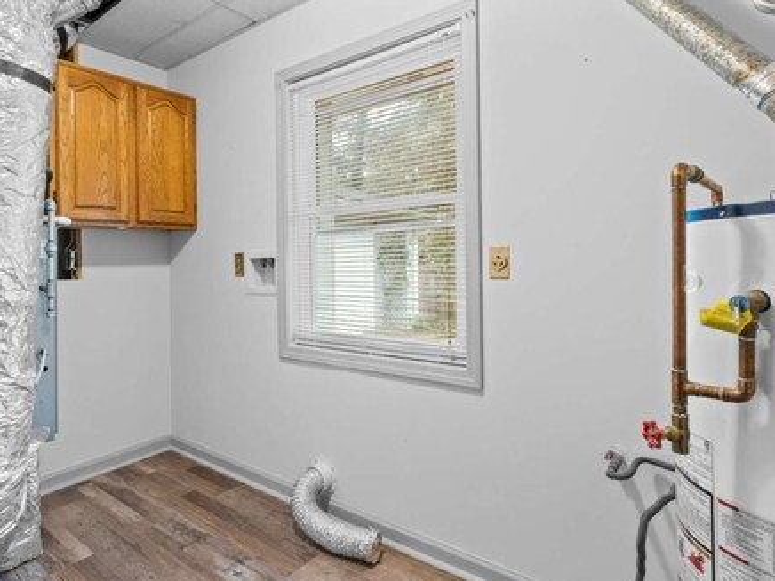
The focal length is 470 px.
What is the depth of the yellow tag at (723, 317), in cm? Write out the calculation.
Endpoints: (698, 315), (754, 315)
True size ≈ 9.8 cm
Apparent size = 754 - 698 = 56 px
Depth = focal length × true size / apparent size = 470 × 9.8 / 56 = 82.2 cm
